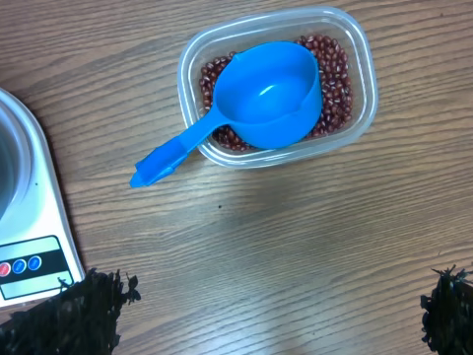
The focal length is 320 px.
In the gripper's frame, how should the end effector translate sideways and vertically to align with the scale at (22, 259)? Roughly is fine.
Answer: left 25 cm, then down 13 cm
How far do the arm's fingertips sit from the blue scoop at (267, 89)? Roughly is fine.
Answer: 24 cm
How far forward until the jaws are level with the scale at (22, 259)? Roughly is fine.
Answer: 17 cm
